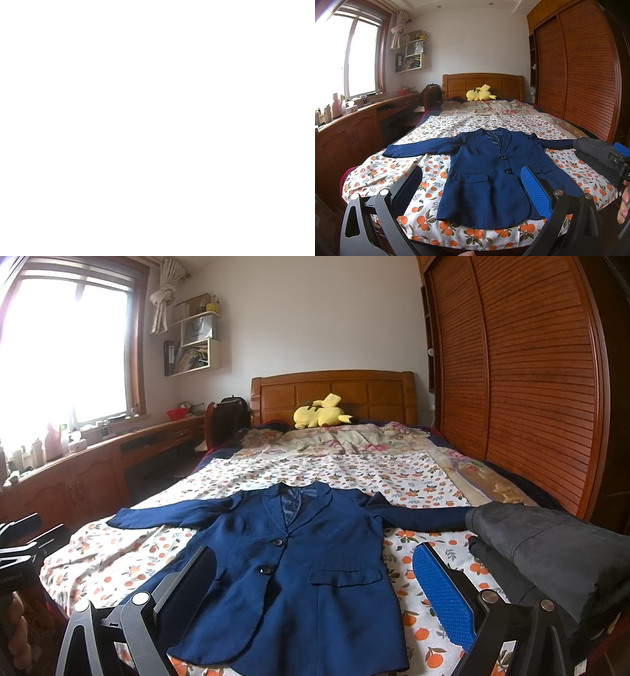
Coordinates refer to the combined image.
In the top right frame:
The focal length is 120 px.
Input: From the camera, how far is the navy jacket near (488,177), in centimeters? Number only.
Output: 42.6
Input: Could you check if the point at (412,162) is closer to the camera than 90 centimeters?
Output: Yes
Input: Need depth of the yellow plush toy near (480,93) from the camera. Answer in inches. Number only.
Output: 73.3
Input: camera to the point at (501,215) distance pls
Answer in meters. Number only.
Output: 0.261
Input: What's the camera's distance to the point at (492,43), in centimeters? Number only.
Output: 177.4
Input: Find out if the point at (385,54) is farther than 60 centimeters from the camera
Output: Yes
